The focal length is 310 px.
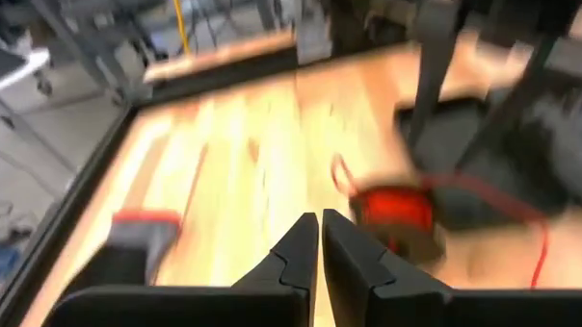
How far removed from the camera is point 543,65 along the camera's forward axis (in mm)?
157

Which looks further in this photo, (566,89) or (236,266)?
(236,266)

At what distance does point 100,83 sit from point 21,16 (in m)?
1.121

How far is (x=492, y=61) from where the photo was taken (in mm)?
383

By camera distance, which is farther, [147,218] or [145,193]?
[145,193]

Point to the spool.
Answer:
(393,210)

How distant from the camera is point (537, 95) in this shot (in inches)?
6.45

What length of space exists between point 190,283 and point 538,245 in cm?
27.1

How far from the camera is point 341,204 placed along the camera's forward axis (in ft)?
0.938

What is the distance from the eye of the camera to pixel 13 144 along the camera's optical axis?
2.296 m

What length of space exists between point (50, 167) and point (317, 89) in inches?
84.51

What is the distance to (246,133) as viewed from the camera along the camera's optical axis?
1.327ft

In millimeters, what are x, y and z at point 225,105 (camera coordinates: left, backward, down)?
(97, -469, -87)

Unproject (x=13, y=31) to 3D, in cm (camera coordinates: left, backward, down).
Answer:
(235.3, -266.3, -112.1)

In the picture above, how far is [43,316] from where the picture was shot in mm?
275

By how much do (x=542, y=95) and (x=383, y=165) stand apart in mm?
155

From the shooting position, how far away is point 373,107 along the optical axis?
0.376 meters
